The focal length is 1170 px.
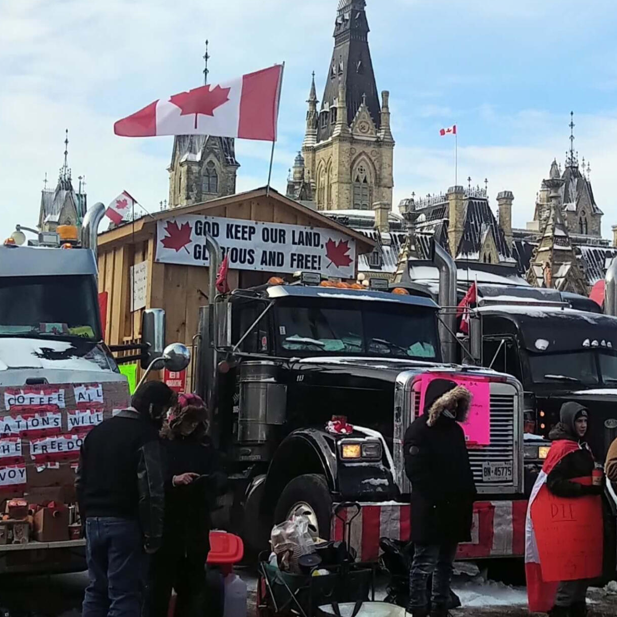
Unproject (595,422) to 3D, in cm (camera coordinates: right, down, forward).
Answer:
(306, 122, 1242)

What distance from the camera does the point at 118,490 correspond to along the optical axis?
6860mm

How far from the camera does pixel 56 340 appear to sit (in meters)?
10.7

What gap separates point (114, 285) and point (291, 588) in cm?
878

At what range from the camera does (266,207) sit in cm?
1647

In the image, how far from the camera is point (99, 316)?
444 inches

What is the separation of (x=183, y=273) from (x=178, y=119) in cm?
194

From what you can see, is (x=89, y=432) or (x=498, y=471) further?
(x=498, y=471)

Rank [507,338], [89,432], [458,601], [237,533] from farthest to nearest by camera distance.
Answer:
[507,338], [237,533], [458,601], [89,432]

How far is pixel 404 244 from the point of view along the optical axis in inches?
2480

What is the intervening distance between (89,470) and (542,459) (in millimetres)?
4748

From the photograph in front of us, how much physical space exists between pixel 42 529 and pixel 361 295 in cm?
437

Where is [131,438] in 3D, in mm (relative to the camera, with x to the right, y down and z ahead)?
(-1036, 756, 6919)

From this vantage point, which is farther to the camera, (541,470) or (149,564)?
(541,470)

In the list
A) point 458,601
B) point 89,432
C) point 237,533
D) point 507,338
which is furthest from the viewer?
point 507,338

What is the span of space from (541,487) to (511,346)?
196 inches

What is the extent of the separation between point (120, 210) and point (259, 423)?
7553 mm

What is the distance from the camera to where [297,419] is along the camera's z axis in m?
10.6

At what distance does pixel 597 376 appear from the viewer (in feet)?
44.0

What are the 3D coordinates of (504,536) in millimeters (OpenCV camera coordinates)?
(1605, 1868, 9577)

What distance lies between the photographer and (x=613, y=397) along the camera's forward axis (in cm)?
1225

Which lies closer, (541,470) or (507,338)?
(541,470)

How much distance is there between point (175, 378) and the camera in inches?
495
